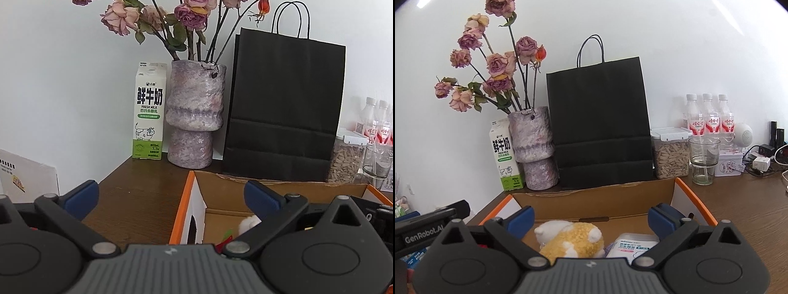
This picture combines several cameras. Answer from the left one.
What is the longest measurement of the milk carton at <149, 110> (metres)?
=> It's 0.238 m long.
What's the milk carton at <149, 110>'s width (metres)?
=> Best guess: 0.071 m.
